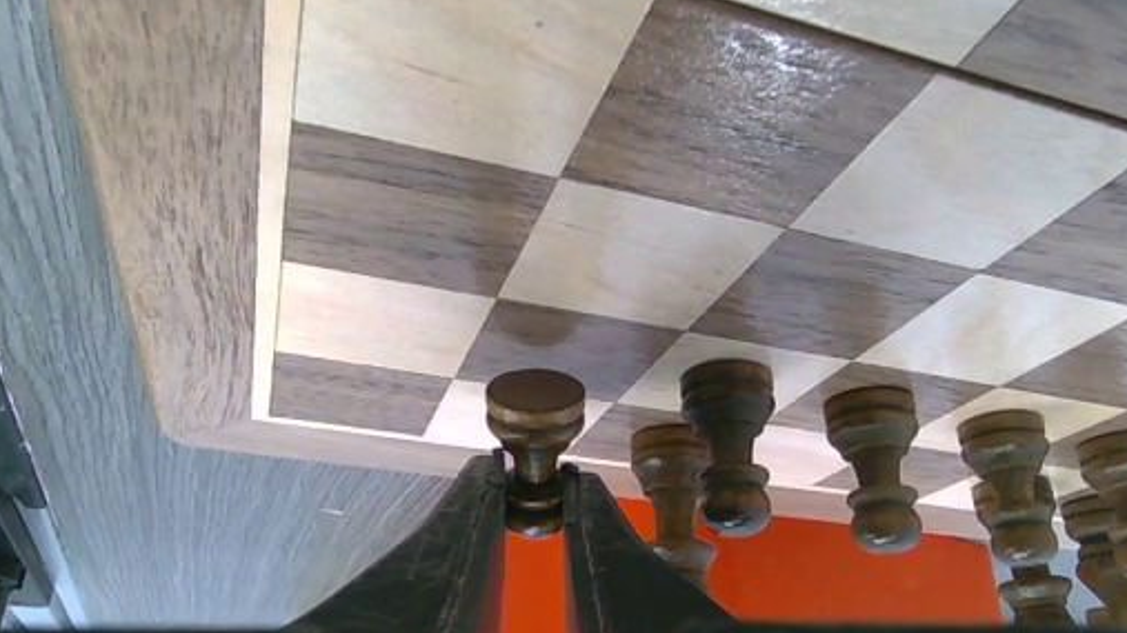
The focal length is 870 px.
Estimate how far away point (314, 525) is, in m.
0.330
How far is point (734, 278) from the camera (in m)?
0.122
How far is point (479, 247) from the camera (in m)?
0.116
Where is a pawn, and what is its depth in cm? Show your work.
Location: (870, 423)
Edge pixels: (870, 387), (876, 551)
Apparent span = sqrt((876 - 870)^2 + (551 - 387)^2) = 164 px
True span ≈ 2.8 cm
Distance = focal length * true span / apparent span = 870 * 2.8 / 164 = 14.9 cm
